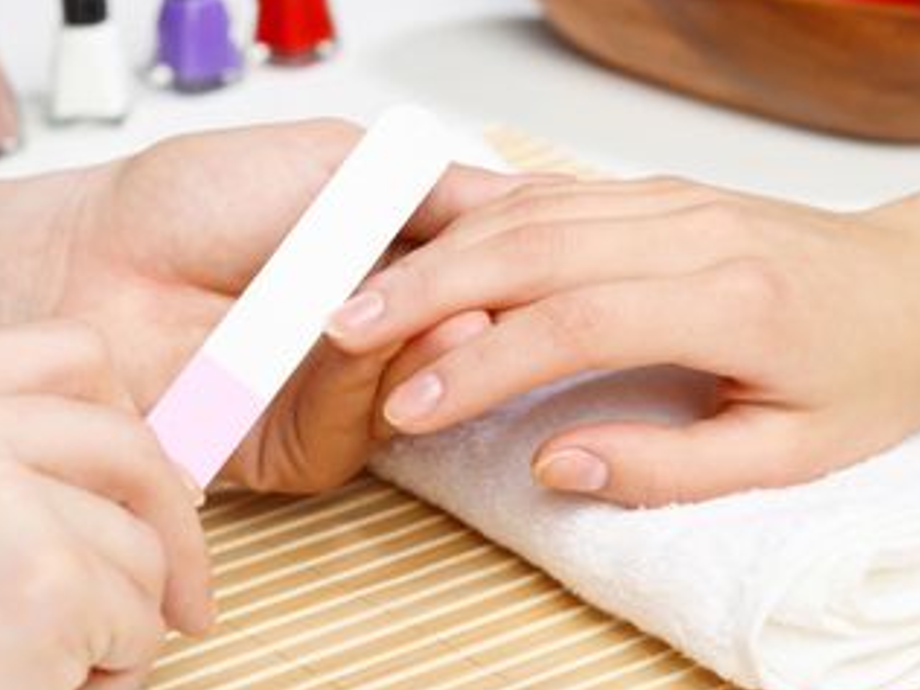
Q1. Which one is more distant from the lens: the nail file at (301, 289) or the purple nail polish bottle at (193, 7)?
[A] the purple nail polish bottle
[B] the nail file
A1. [A]

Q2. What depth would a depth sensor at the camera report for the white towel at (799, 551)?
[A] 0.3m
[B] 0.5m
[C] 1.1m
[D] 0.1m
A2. [C]

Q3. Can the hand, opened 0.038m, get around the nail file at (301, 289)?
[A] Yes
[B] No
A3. [A]

